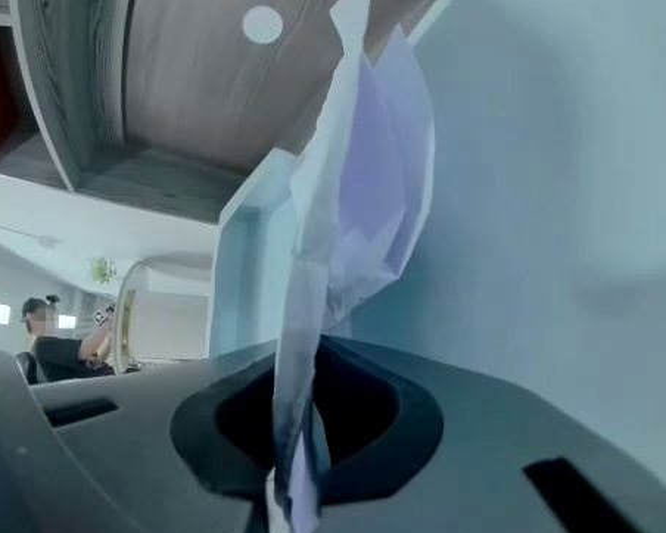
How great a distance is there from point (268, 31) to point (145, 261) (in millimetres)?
1385

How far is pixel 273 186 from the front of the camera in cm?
24.6

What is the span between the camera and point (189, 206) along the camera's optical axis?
0.361 meters

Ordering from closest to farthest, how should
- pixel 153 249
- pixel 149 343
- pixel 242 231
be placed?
pixel 242 231 < pixel 149 343 < pixel 153 249

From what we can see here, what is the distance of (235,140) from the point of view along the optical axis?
34.5 centimetres

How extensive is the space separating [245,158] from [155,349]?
2.658ft

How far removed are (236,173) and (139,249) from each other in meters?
0.875

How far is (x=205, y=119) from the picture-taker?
11.30 inches

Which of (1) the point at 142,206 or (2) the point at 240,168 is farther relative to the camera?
(2) the point at 240,168

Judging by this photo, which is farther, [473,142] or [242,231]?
[242,231]

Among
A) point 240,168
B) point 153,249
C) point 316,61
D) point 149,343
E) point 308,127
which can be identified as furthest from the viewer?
point 153,249

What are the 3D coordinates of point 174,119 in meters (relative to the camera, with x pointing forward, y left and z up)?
(0.271, 0.267, 0.239)

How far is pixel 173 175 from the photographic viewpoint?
1.138 ft

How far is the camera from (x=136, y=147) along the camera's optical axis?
0.985 ft

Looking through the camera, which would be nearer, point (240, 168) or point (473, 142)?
point (473, 142)

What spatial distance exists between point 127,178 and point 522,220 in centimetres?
53.1

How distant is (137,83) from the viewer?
0.187 metres

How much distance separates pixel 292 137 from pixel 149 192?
0.282 m

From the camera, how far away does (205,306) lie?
0.892 metres

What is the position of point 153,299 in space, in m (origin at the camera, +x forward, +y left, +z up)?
(0.757, 0.718, -0.159)

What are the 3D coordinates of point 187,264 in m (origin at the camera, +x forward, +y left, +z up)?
(1.140, 0.829, -0.009)

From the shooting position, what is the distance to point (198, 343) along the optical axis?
80.3 centimetres

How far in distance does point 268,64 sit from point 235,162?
0.229 metres
